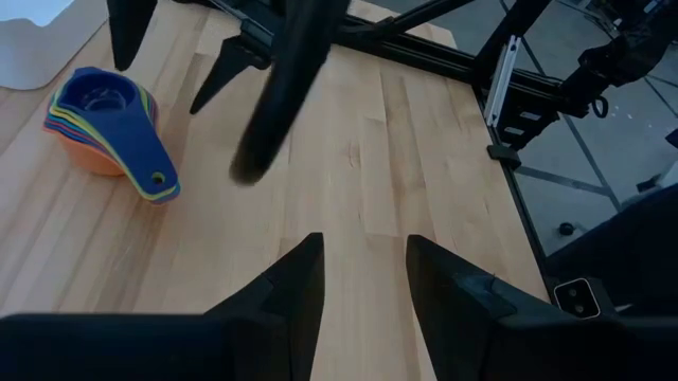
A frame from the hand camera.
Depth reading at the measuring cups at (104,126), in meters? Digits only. 0.272
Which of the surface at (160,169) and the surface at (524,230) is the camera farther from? surface at (524,230)
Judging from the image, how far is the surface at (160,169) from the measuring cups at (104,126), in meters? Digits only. 0.055
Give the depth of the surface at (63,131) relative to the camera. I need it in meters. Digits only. 0.277
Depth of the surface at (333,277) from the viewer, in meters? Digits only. 0.344
